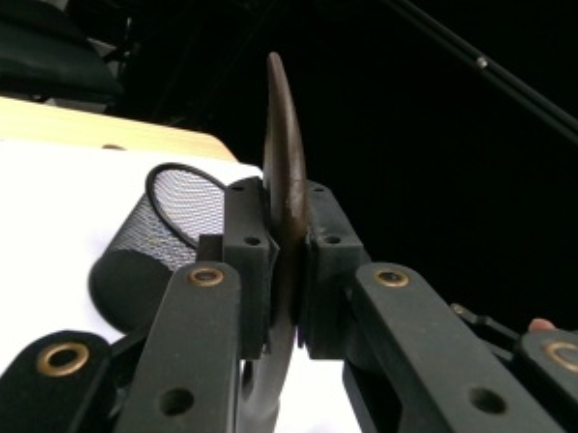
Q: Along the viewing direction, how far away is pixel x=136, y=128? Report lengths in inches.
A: Approximately 21.7 inches
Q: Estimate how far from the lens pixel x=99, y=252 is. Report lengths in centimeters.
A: Approximately 32.5 centimeters
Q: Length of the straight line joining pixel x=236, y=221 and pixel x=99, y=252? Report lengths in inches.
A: Approximately 10.7 inches
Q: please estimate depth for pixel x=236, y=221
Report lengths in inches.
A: Approximately 3.7 inches
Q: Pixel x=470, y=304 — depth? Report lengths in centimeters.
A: Approximately 113.4 centimeters
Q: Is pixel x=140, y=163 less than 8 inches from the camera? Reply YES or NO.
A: NO
